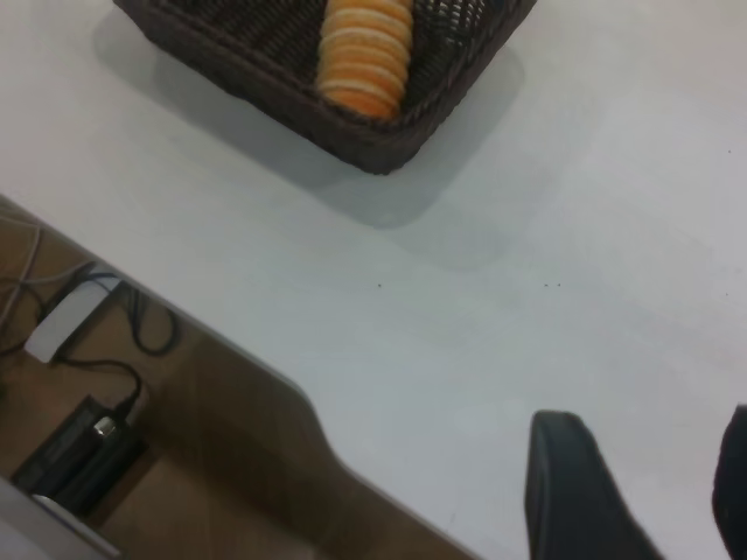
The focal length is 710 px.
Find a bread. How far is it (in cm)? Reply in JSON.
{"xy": [364, 53], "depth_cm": 47.5}
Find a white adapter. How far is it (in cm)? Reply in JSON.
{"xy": [64, 320], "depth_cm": 128.1}
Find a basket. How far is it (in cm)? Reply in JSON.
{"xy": [384, 151], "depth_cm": 42.1}
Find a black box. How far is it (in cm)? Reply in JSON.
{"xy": [82, 443], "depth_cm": 114.3}
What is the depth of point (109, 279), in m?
1.32
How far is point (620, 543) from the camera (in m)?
0.09
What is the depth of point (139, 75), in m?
0.54
